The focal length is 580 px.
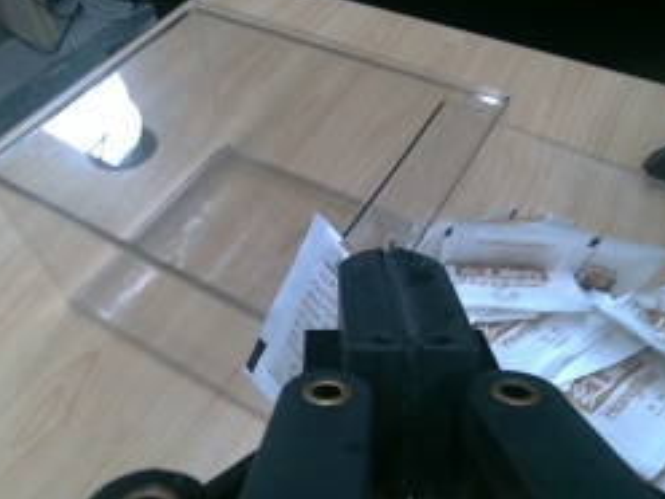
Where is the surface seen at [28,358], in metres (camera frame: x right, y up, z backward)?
(-0.167, -0.060, -0.314)

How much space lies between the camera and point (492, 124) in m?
0.26

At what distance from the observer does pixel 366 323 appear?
0.285 ft

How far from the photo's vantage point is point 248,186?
39.0 cm

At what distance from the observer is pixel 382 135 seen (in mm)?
331

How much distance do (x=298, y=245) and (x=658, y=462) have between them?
8.68 inches

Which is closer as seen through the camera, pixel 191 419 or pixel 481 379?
pixel 481 379

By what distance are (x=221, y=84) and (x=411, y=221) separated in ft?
0.61

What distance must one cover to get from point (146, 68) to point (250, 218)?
109 millimetres

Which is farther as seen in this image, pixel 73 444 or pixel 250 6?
pixel 250 6

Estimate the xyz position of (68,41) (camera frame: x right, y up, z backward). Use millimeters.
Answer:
(-718, 564, -1582)

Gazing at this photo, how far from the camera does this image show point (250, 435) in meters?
0.28

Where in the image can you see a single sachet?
(301,299)

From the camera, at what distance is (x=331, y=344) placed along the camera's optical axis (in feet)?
0.31

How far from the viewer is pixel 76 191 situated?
315 mm

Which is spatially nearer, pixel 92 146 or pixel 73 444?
pixel 73 444

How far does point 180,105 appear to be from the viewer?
14.09 inches

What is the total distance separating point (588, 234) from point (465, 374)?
0.686 feet
